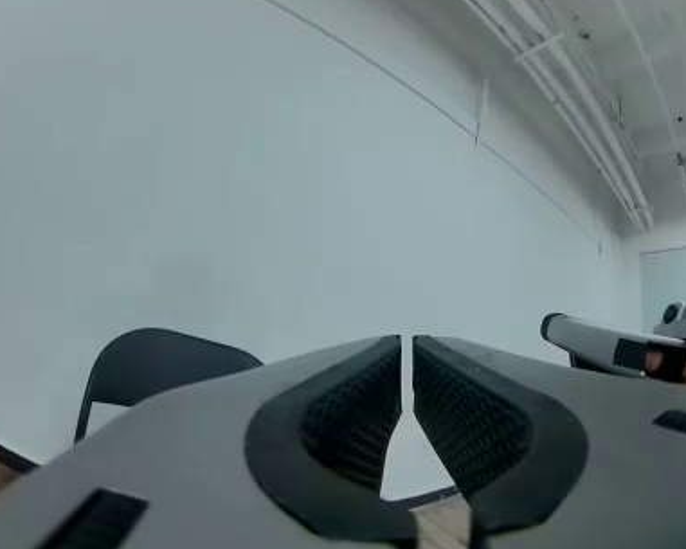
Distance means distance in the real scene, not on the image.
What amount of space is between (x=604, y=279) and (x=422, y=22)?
3144 millimetres

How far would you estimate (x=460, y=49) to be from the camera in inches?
53.57

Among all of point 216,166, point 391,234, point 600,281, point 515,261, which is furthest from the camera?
point 600,281

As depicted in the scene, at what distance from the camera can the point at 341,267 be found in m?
1.061

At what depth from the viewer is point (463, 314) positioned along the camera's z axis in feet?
4.288

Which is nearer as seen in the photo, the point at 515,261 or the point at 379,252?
the point at 379,252

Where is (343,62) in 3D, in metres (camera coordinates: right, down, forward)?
(-0.046, -0.970, 1.027)

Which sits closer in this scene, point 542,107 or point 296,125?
point 296,125

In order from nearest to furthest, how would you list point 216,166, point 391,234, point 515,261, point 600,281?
point 216,166 < point 391,234 < point 515,261 < point 600,281

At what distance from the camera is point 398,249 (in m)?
1.158

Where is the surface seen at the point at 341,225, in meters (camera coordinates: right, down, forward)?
(-0.010, -0.187, 1.058)

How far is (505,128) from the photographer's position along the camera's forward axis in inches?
59.42

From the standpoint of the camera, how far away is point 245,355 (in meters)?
0.721

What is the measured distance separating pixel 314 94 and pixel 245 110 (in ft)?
0.976

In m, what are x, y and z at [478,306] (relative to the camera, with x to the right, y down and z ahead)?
(0.702, 0.198, 1.349)

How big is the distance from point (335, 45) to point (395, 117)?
18.22 inches

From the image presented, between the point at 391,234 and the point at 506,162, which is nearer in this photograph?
the point at 391,234

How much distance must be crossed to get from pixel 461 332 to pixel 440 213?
2.018ft

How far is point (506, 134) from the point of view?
1.511m

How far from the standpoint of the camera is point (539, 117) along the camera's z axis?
5.750ft

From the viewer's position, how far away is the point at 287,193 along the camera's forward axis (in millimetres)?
974

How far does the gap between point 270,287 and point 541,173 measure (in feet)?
6.917

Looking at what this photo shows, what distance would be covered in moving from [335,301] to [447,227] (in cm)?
66.8
